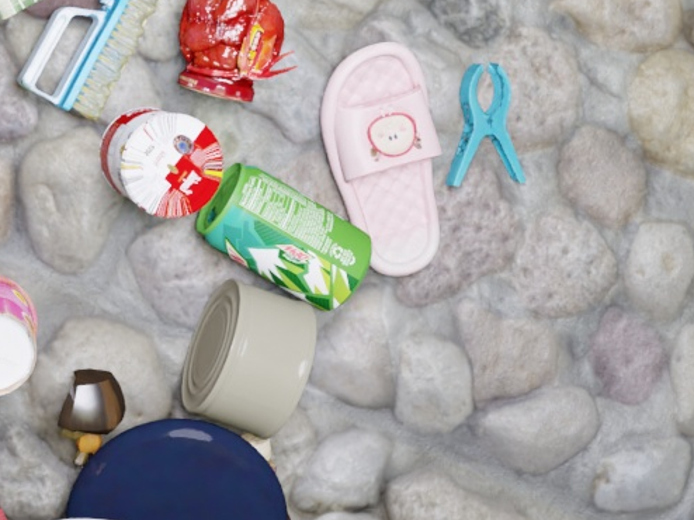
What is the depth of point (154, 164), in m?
1.076
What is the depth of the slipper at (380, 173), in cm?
119.8
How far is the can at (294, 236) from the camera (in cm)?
116.7
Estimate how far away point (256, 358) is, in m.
1.111
